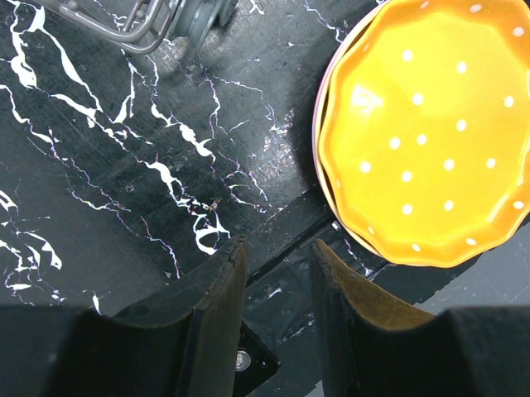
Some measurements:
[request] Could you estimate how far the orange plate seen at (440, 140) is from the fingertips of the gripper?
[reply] 17.6 cm.
